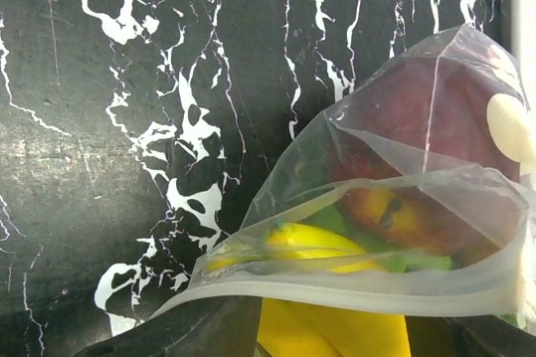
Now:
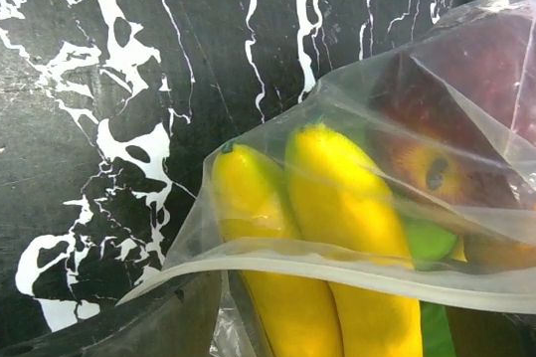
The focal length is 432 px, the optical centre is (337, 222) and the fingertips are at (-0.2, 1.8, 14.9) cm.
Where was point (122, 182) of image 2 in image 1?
[182, 227]
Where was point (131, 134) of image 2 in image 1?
[193, 190]
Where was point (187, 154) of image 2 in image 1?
[234, 209]
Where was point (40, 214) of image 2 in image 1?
[118, 246]
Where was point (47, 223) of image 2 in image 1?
[122, 254]
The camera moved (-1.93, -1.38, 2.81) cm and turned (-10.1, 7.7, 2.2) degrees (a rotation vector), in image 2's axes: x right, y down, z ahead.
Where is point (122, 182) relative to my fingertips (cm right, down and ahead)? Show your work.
In image 1: (182, 227)
Lens distortion: small
With the camera's turn undone = (182, 227) rotated by (10.1, -7.7, -2.2) degrees = (109, 156)
Disparity in y = 156 - 182 = -26 px
Pixels from centre = 156 - 222 = -66 px
Depth = (focal length · move down - pixels from centre · move ahead) / disparity = (432 · (-1.38) - (-66) · 2.81) / (-26) = (-596.16 - (-185.46)) / (-26) = -410.7 / (-26) = 15.8 cm
Right of the camera = (x - centre x) · depth / focal length = (122 - 337) · 15.8 / 432 = -7.9 cm
Down from the camera = (y - centre y) · depth / focal length = (182 - 222) · 15.8 / 432 = -1.5 cm
From the fingertips = (right, down, depth) - fingertips = (-7.9, -1.5, 15.8) - (-0.2, 1.8, 14.9) = (-7.7, -3.3, 0.9) cm
Would closing now pinch that exact spot? no
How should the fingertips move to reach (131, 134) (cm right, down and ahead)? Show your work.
In image 1: (193, 190)
Lens distortion: small
With the camera's turn undone = (193, 190) rotated by (10.1, -7.7, -2.2) degrees = (117, 115)
Disparity in y = 115 - 134 = -19 px
Pixels from centre = 115 - 222 = -107 px
Depth = (focal length · move down - pixels from centre · move ahead) / disparity = (432 · (-1.38) - (-107) · 2.81) / (-19) = (-596.16 - (-300.67)) / (-19) = -295.49 / (-19) = 15.6 cm
Right of the camera = (x - centre x) · depth / focal length = (131 - 337) · 15.6 / 432 = -7.4 cm
Down from the camera = (y - centre y) · depth / focal length = (134 - 222) · 15.6 / 432 = -3.2 cm
From the fingertips = (right, down, depth) - fingertips = (-7.4, -3.2, 15.6) - (-0.2, 1.8, 14.9) = (-7.2, -5.0, 0.7) cm
Would closing now pinch that exact spot? no
